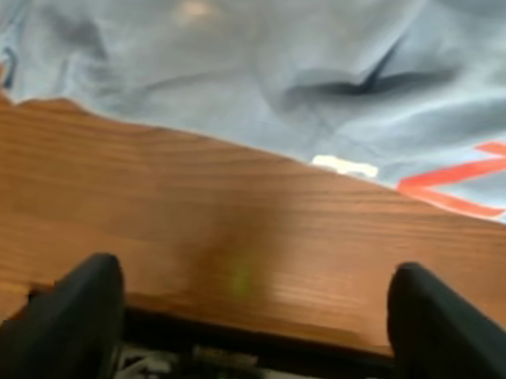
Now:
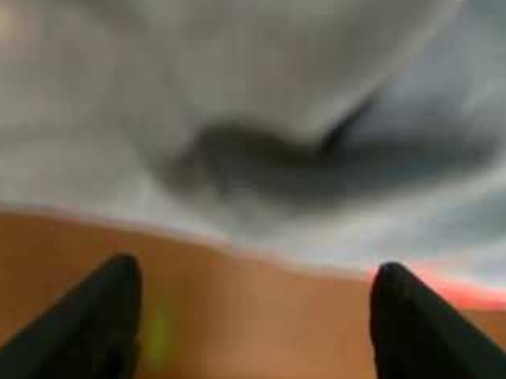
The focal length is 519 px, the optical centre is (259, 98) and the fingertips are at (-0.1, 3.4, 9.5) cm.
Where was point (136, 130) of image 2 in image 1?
[261, 75]
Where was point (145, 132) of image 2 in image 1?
[266, 76]
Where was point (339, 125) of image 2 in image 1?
[378, 69]
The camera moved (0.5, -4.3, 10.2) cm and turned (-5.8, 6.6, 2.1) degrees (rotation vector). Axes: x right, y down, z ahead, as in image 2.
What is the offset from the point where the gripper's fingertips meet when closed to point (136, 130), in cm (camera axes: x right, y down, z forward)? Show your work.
Match in image 1: (261, 75)
Lens distortion: small
Corrected for the turn = (261, 75) rotated by (5.8, -6.6, -2.1) degrees = (199, 23)
Shift in y = 23 - 130 = -107 px
Pixels from centre = 23 - 98 = -75 px
Depth = (focal length * move down - pixels from centre * move ahead) / shift = (519 * (-4.3) - (-75) * 10.2) / (-107) = (-2231.7 - (-765)) / (-107) = -1466.7 / (-107) = 13.7 cm
Right of the camera = (x - centre x) * depth / focal length = (136 - 259) * 13.7 / 519 = -3.2 cm
Down from the camera = (y - centre y) * depth / focal length = (130 - 98) * 13.7 / 519 = 0.8 cm
From the fingertips = (right, down, depth) - fingertips = (-3.2, 0.8, 13.7) - (-0.1, 3.4, 9.5) = (-3.1, -2.6, 4.2) cm
Between the fingers? no
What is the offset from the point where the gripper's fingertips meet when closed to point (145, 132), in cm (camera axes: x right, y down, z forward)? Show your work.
Match in image 1: (266, 76)
Lens distortion: small
Corrected for the turn = (266, 76) rotated by (5.8, -6.6, -2.1) degrees = (204, 24)
Shift in y = 24 - 132 = -108 px
Pixels from centre = 24 - 98 = -74 px
Depth = (focal length * move down - pixels from centre * move ahead) / shift = (519 * (-4.3) - (-74) * 10.2) / (-108) = (-2231.7 - (-754.8)) / (-108) = -1476.9 / (-108) = 13.7 cm
Right of the camera = (x - centre x) * depth / focal length = (145 - 259) * 13.7 / 519 = -3.0 cm
Down from the camera = (y - centre y) * depth / focal length = (132 - 98) * 13.7 / 519 = 0.9 cm
From the fingertips = (right, down, depth) - fingertips = (-3.0, 0.9, 13.7) - (-0.1, 3.4, 9.5) = (-2.9, -2.5, 4.2) cm
Between the fingers? no
